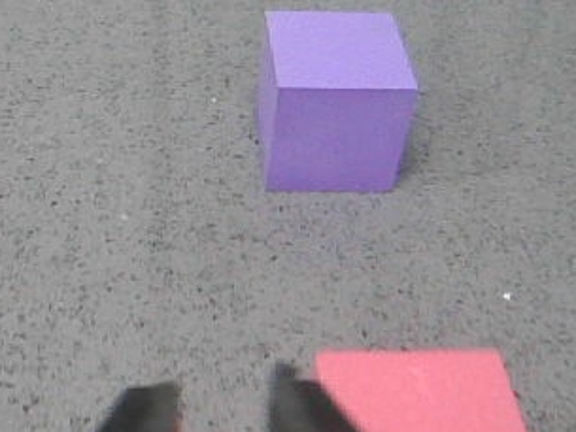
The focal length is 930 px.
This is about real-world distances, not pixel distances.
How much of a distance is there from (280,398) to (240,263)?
0.289 meters

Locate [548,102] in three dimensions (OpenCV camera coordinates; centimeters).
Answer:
(13.5, -5.9, 50.0)

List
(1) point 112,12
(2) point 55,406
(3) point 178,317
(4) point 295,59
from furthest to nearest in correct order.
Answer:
(1) point 112,12 → (4) point 295,59 → (3) point 178,317 → (2) point 55,406

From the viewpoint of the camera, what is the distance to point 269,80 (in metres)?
0.419

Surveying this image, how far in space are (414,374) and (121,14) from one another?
0.312 m

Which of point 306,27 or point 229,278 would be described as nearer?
point 229,278

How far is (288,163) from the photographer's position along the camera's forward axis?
0.416 m

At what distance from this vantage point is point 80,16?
0.513 metres

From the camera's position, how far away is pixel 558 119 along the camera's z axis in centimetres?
49.0

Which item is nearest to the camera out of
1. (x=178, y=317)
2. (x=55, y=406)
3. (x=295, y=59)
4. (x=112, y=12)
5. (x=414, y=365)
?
(x=414, y=365)

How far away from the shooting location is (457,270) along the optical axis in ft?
1.332

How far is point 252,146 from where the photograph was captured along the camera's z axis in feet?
1.474

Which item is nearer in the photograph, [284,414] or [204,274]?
[284,414]

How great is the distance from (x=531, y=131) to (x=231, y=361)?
214 mm

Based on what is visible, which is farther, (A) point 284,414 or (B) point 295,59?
(B) point 295,59

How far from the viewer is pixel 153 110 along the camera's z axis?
46.1 cm

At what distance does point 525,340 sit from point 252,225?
0.405 feet

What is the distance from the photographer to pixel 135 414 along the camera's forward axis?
0.329 feet

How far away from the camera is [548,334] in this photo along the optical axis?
387mm

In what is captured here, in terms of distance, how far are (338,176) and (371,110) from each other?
39mm

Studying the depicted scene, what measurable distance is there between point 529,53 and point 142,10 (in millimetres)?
217

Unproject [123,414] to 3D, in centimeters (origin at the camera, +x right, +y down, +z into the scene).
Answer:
(-1.8, 2.2, 10.0)

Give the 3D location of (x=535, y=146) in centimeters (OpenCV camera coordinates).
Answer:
(12.2, -3.4, 47.3)
